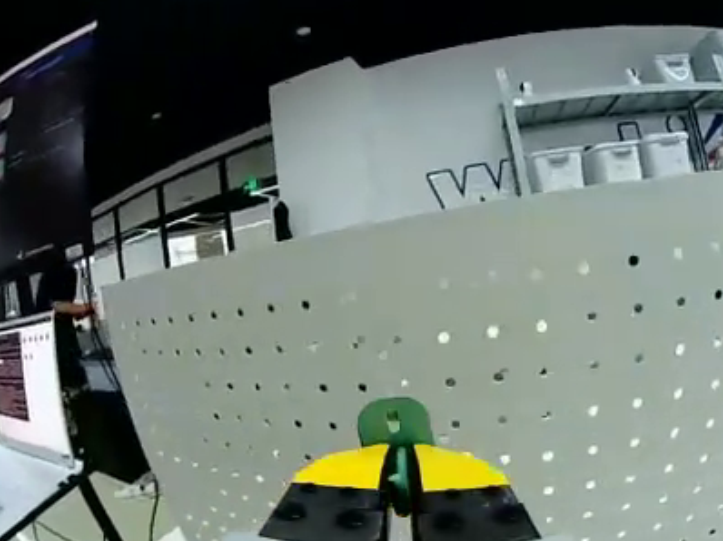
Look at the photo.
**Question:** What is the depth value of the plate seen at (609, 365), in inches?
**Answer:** 6.4

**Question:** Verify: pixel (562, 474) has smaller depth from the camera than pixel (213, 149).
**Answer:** yes

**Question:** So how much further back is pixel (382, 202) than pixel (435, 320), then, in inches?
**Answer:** 99.6

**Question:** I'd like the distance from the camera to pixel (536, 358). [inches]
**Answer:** 7.0

